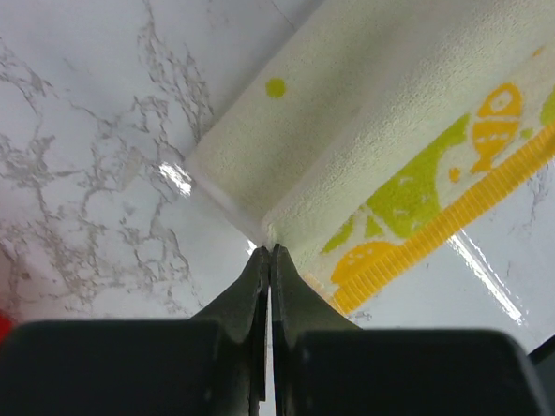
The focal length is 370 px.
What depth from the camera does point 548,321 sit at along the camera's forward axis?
0.273 meters

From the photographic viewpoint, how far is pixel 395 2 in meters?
0.170

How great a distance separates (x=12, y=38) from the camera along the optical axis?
0.559 ft

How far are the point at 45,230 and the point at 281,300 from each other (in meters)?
0.170

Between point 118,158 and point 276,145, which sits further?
point 118,158

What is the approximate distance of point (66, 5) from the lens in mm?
169

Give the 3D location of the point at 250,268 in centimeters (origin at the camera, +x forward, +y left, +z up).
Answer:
(11.7, 0.9, -1.9)

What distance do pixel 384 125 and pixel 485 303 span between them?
18.5 cm

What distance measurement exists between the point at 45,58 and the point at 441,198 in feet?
0.734

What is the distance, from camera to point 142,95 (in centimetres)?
18.6

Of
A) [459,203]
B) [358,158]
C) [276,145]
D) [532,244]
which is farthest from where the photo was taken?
[532,244]

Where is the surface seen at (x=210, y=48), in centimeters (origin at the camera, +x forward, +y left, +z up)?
(18.3, 3.4, 8.0)

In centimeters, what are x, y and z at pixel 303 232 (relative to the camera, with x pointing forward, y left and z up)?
(14.8, -1.0, -1.0)

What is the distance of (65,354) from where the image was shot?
0.032 m

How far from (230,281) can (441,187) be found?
0.139m

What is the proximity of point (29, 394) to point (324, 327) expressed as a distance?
54 mm

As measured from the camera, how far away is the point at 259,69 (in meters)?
0.189

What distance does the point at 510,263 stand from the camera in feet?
0.824

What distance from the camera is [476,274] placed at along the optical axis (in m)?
0.250

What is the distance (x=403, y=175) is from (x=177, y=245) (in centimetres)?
13.7

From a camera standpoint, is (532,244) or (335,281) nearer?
(335,281)

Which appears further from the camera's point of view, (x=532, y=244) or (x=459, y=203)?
(x=532, y=244)

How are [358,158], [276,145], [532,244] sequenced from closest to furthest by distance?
[358,158], [276,145], [532,244]
